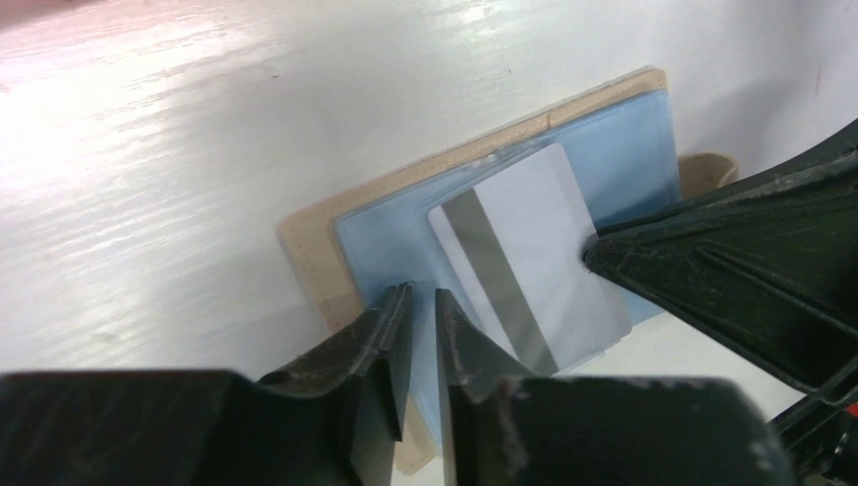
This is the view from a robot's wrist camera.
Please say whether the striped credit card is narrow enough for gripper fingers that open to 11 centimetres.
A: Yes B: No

A: Yes

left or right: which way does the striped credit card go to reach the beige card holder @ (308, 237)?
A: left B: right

A: left

